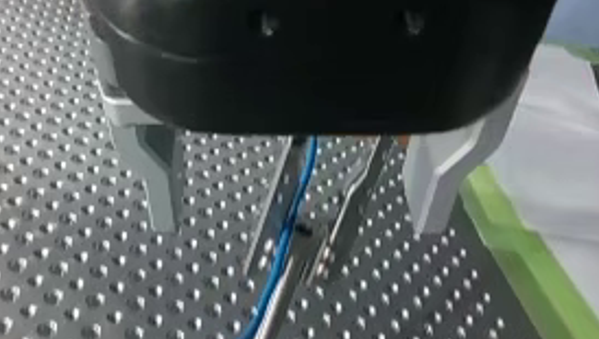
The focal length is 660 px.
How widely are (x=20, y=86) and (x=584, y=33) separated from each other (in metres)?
0.790

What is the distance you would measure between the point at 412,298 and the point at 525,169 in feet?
0.784

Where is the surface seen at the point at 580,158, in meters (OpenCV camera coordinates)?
(0.260, -0.010, 0.644)

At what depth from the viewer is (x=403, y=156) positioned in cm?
53.3

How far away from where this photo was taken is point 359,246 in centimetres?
42.0

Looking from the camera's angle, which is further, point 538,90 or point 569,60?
point 569,60

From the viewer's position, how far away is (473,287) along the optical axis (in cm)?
41.8

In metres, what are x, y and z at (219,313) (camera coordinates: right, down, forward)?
(-0.041, 0.075, 0.342)

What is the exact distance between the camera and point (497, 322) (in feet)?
1.308

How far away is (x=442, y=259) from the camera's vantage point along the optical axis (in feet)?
1.417

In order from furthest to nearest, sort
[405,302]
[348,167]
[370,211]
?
[348,167], [370,211], [405,302]

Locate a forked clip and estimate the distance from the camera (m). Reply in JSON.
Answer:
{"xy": [300, 232], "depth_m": 0.208}

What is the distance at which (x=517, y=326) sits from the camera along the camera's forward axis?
397mm

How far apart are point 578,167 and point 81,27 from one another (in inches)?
18.06

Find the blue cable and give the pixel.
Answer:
(274,283)

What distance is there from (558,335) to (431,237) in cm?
9.5

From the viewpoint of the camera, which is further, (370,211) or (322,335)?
(370,211)

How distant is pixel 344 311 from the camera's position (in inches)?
14.44

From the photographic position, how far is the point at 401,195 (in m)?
0.481
